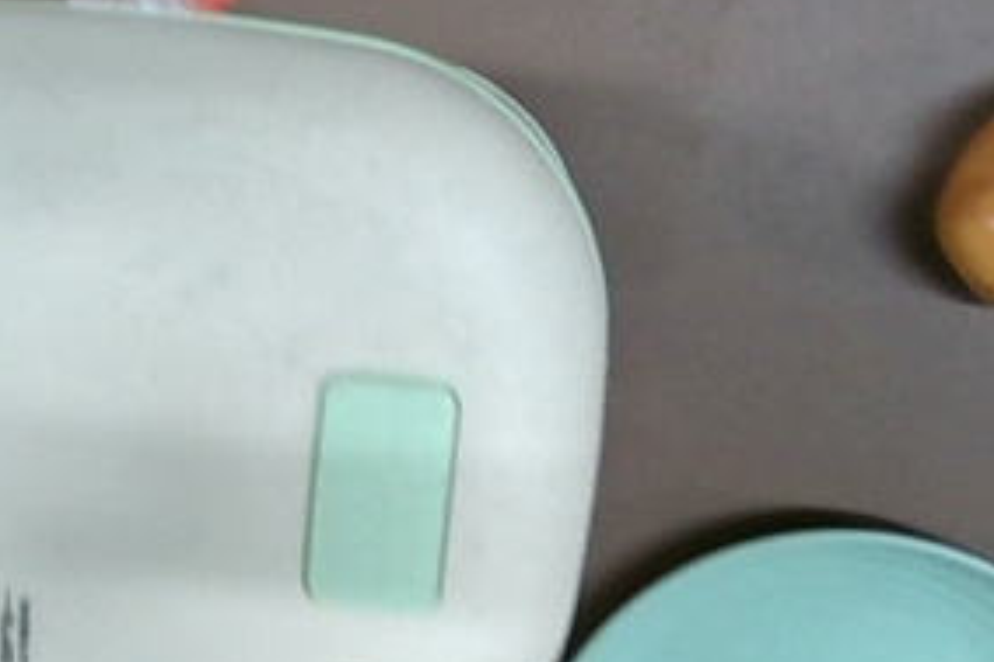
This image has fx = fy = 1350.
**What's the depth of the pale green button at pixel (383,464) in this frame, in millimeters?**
Approximately 248 millimeters.

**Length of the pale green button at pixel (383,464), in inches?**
around 1.7 inches

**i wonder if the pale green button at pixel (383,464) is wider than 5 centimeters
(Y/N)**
N

